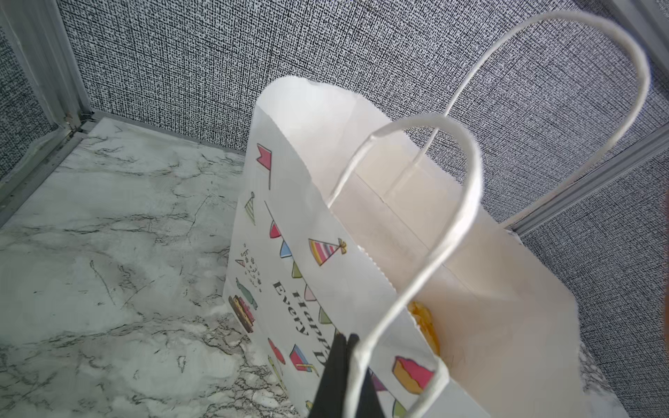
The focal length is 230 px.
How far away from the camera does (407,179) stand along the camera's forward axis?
7.67 inches

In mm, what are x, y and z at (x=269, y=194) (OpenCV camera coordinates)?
(-44, -11, 139)

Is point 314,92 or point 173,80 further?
point 173,80

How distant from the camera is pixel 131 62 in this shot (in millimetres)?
357

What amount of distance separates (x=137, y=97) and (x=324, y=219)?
476 millimetres

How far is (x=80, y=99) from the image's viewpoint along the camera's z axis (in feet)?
1.215

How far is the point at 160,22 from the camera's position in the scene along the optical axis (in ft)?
1.076

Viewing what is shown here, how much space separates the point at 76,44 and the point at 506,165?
0.843m

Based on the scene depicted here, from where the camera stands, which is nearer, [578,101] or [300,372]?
[300,372]

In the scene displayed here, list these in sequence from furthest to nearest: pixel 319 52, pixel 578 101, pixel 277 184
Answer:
pixel 578 101, pixel 319 52, pixel 277 184

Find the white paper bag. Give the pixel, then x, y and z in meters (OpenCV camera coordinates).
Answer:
[307,217], at (-0.017, 0.002, 0.116)

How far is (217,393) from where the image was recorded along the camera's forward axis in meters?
0.246

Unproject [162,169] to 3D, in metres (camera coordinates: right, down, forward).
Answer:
(-0.281, -0.064, 0.361)

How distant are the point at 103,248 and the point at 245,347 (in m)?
0.200

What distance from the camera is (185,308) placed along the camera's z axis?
27.5cm

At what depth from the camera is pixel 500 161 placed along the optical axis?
0.575 meters

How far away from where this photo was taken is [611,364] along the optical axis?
0.562 metres

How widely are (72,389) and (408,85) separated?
557 mm
